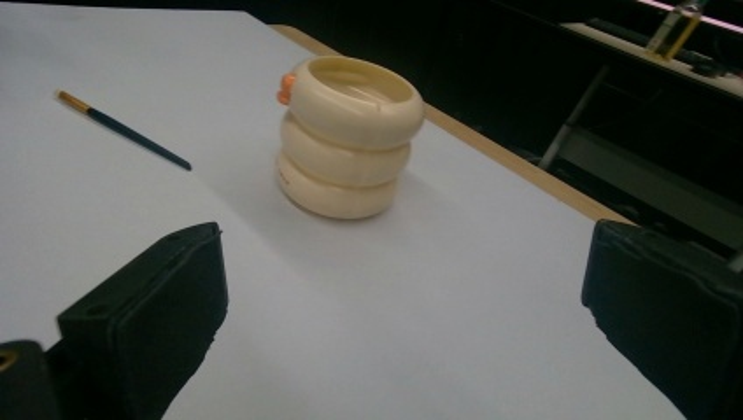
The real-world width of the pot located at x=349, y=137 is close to 9.6 centimeters.
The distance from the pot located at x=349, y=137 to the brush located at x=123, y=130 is 19.8 centimeters.
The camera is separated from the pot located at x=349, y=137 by 25.1 centimeters.
